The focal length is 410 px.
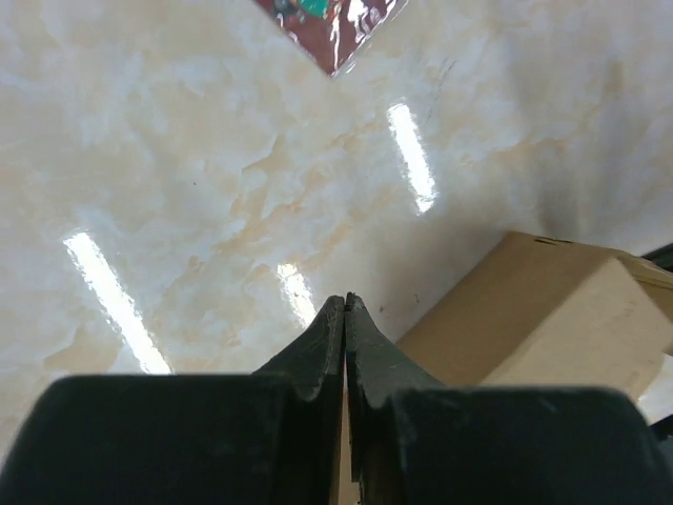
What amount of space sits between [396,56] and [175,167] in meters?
0.131

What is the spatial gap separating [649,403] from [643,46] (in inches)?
10.53

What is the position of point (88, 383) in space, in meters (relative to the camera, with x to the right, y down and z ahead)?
(-0.021, 0.011, 0.034)

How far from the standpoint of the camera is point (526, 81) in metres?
0.238

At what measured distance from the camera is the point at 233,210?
0.222 metres

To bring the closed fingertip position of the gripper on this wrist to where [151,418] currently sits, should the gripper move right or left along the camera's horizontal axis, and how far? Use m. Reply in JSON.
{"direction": "left", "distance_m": 0.016}

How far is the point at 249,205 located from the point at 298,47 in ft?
0.279

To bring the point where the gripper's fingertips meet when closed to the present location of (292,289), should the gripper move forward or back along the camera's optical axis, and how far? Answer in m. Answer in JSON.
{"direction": "forward", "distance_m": 0.091}

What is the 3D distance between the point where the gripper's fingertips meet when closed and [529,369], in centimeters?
8.9

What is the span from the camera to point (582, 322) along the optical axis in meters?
0.174

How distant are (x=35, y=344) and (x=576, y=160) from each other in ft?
1.095

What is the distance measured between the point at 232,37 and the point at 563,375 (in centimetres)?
22.0

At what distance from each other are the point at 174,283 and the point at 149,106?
92mm

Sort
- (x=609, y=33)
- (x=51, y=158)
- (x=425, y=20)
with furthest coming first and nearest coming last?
(x=609, y=33) → (x=425, y=20) → (x=51, y=158)

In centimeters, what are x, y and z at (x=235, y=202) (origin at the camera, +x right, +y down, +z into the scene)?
(-5.7, -2.7, 22.1)

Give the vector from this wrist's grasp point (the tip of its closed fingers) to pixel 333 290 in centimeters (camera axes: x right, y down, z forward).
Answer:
(-0.6, 0.3, 9.7)

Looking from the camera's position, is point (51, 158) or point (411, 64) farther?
point (411, 64)

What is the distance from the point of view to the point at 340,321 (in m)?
0.115

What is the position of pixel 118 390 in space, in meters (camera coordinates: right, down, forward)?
(-0.019, 0.011, 0.034)

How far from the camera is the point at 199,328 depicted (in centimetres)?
23.4

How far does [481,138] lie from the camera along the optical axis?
241 millimetres

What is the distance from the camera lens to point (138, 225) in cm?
21.4

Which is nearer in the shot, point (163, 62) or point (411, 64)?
point (163, 62)

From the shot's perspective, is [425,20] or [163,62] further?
[425,20]

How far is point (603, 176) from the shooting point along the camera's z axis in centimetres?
26.5

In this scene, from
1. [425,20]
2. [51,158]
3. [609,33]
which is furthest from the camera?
[609,33]

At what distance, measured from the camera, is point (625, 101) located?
0.255 metres
